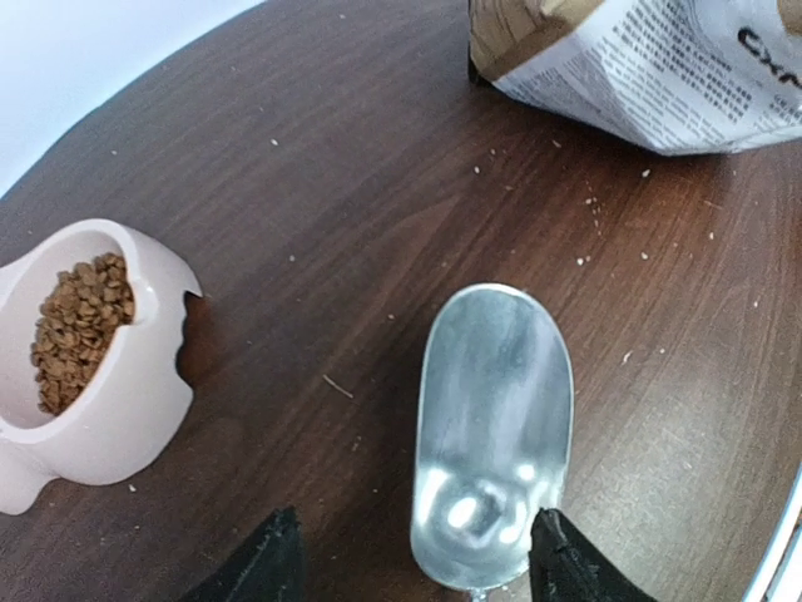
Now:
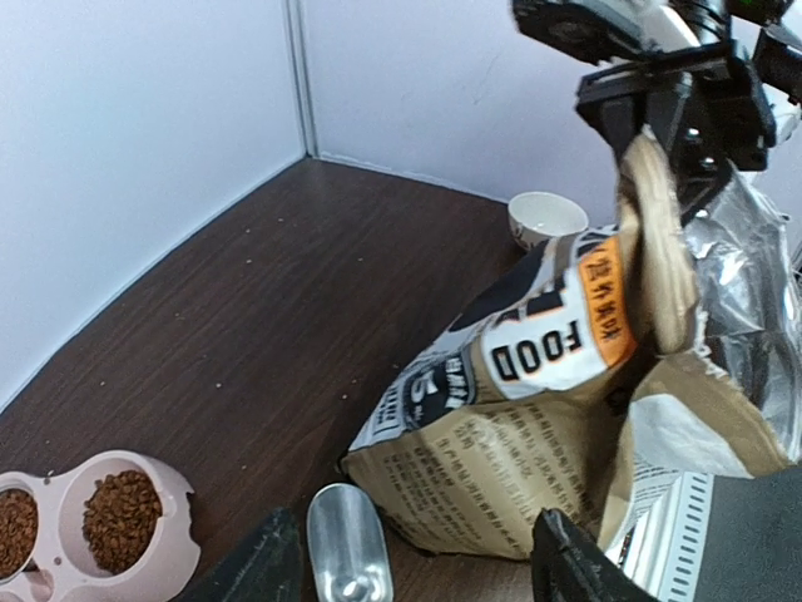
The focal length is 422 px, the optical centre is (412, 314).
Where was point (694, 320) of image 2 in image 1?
moved
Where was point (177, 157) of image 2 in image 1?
out of view
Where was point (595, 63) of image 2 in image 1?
moved
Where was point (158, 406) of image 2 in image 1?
[179, 172]
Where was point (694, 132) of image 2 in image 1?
out of view
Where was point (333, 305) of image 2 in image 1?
[463, 63]
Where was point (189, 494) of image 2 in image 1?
[191, 296]
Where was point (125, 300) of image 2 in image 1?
[170, 63]
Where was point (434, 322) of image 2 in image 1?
hidden
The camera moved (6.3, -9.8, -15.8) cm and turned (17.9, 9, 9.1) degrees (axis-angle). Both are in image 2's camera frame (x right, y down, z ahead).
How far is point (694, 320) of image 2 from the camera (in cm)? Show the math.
Same point in image 1: it moved, so can't triangulate
Estimated depth ≈ 13.9 cm
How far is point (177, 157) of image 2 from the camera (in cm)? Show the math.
Same point in image 1: out of view, so can't triangulate
Estimated depth ≈ 60.7 cm
